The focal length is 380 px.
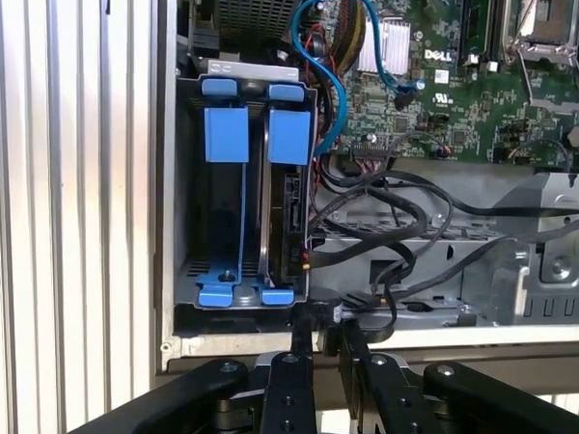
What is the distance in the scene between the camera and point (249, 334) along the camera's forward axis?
0.19m

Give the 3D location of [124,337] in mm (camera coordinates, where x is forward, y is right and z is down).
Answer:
(338, -146, 106)

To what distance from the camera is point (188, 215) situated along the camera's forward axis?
0.919 feet

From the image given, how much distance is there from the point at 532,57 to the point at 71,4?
1.311 ft

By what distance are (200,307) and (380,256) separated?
133 mm

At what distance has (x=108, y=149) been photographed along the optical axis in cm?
32.1

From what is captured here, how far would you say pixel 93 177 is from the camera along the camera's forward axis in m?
0.32

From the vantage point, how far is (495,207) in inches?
12.66

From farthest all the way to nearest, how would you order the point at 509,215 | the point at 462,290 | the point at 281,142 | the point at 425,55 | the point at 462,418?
the point at 425,55 → the point at 509,215 → the point at 462,290 → the point at 281,142 → the point at 462,418

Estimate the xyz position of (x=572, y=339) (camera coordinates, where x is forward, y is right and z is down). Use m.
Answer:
(0.216, 0.163, 0.071)

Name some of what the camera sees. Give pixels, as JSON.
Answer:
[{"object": "black wire connector", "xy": [323, 311]}, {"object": "black disk wires", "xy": [400, 256]}, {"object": "blue cable", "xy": [328, 67]}]

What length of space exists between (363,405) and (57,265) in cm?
30.9

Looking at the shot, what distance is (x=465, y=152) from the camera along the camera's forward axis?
0.36m

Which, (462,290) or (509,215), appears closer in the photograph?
(462,290)

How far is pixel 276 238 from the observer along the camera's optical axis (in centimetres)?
20.2

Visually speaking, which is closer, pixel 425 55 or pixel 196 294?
pixel 196 294

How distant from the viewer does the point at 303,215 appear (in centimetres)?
20.3
